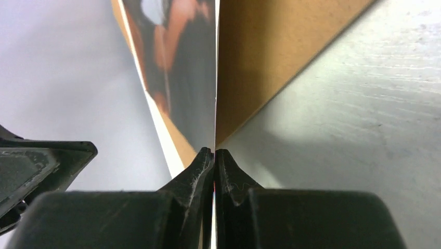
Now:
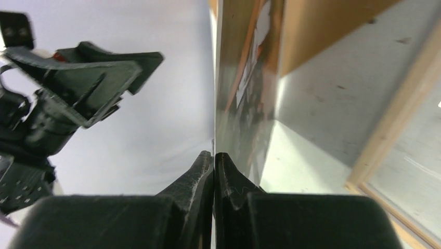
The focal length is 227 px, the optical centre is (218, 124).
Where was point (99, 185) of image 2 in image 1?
out of view
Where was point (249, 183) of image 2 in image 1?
on the gripper
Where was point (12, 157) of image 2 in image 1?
moved
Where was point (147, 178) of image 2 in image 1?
out of view
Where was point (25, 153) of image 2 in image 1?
moved
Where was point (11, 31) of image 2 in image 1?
out of view
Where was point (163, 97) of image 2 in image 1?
[88, 176]
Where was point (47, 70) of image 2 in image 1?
moved
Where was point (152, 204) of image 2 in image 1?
on the gripper
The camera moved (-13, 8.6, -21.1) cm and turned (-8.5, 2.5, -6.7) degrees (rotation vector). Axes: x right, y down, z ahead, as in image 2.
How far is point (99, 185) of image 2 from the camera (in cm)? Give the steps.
Match in image 1: out of view, so can't triangulate
Depth by eye ≈ 69.0 cm
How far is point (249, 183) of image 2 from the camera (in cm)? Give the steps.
Match in image 1: it moves with the camera, so can't triangulate
Depth by eye ≈ 8.6 cm
